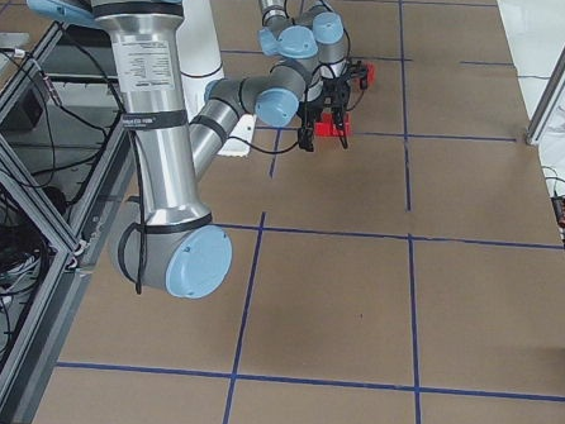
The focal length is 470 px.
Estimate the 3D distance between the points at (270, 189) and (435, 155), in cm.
50.8
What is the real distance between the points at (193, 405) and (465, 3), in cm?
186.2
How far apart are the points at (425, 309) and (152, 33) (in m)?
0.810
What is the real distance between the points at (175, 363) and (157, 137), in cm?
57.2
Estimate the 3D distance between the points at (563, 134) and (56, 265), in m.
2.096
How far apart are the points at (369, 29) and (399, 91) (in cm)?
38.7
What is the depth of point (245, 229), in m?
1.254
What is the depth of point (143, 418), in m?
0.974
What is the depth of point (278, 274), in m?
1.173
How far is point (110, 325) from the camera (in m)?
1.092
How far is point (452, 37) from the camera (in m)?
1.786
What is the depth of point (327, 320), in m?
1.098
